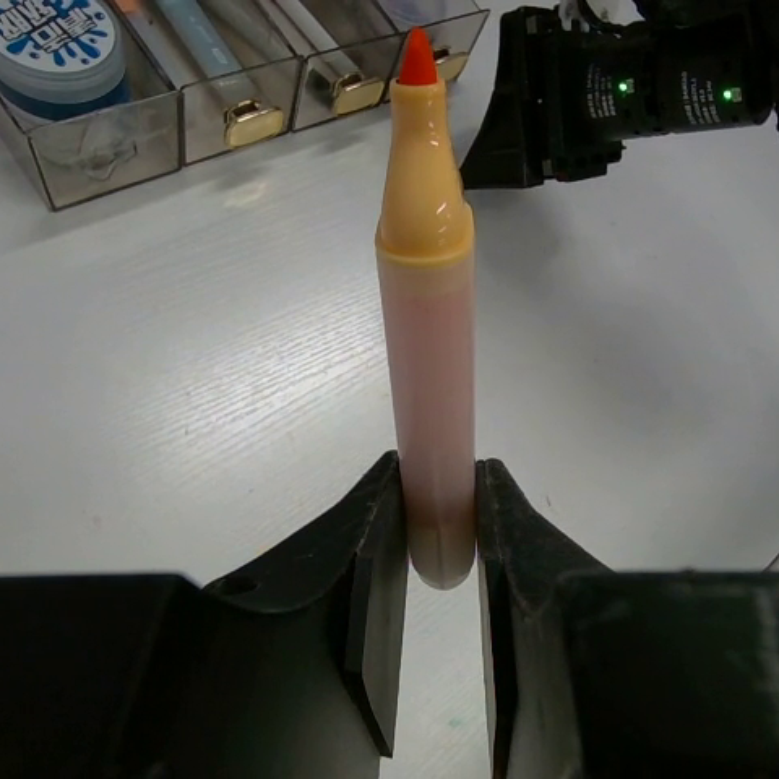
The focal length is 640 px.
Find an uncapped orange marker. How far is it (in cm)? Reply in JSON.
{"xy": [427, 341], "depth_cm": 9.1}
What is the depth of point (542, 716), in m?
0.030
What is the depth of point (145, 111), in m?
0.323
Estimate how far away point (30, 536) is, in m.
0.291
